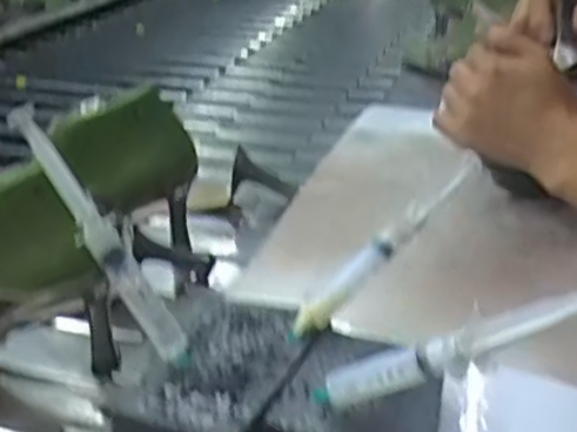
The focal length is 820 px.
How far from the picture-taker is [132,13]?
169.3 centimetres

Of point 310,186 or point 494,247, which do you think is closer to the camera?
point 494,247

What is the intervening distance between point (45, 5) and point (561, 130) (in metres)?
1.157

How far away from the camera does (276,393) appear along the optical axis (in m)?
0.438

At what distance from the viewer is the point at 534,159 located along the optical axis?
0.657 meters

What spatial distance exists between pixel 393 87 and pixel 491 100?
56.9cm

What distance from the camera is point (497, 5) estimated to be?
3.471 ft

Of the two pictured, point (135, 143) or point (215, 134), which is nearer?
point (135, 143)

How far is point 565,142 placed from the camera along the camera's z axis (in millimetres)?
622

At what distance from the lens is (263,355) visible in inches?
18.76

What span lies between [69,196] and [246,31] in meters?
1.734

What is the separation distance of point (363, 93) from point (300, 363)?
834mm

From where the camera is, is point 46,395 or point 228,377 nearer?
point 228,377

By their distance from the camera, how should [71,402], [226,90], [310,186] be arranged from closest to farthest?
[71,402] < [310,186] < [226,90]

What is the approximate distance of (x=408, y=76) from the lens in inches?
46.33

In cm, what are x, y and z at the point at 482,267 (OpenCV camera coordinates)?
(14.8, 3.9, 62.8)

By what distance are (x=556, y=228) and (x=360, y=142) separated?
0.277m

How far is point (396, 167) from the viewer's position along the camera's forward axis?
2.656 ft

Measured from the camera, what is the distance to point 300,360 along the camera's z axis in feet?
1.518

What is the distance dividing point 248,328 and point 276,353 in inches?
1.44

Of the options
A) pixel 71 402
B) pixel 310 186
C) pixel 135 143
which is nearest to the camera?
pixel 71 402

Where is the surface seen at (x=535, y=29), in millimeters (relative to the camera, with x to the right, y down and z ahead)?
(209, -158, 697)

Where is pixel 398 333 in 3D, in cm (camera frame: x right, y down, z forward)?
(8.4, 9.0, 62.6)
